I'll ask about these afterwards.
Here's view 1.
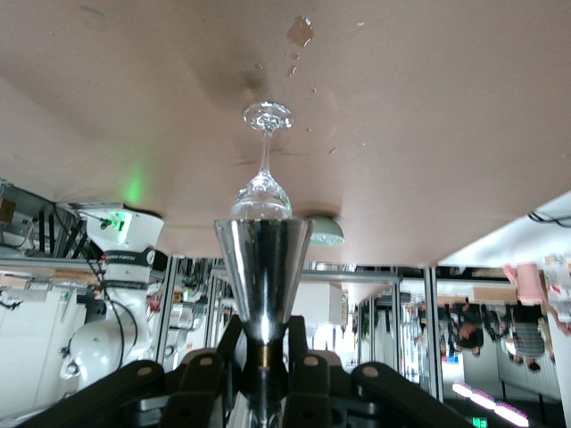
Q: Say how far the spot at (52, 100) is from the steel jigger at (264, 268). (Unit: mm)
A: 479
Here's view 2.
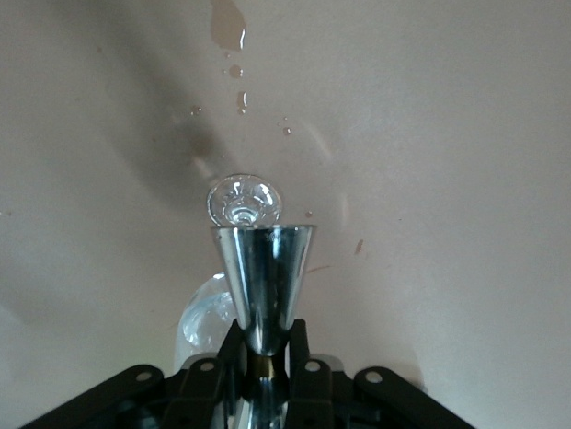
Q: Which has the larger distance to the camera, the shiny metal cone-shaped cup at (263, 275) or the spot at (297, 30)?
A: spot at (297, 30)
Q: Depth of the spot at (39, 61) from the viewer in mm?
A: 253
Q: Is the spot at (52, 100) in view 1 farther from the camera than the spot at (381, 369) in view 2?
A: yes
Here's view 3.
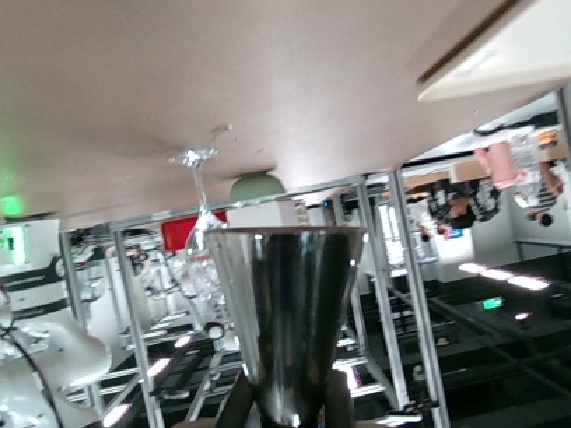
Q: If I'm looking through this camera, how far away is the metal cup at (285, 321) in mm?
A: 121
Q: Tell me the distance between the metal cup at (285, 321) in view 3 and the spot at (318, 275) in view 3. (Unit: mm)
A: 13
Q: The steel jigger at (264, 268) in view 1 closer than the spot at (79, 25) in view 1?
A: yes
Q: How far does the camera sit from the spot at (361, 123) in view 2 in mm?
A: 294
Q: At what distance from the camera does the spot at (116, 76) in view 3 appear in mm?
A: 358
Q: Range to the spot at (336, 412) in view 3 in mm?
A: 133
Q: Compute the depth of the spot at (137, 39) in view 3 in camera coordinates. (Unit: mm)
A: 303
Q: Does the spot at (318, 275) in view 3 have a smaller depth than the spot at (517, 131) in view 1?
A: yes
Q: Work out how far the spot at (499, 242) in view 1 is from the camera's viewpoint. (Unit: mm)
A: 1090
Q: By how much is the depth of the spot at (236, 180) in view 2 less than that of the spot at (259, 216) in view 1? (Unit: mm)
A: 92
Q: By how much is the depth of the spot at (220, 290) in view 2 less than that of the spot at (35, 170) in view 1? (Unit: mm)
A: 453
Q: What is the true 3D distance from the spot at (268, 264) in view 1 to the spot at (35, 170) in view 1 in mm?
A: 764
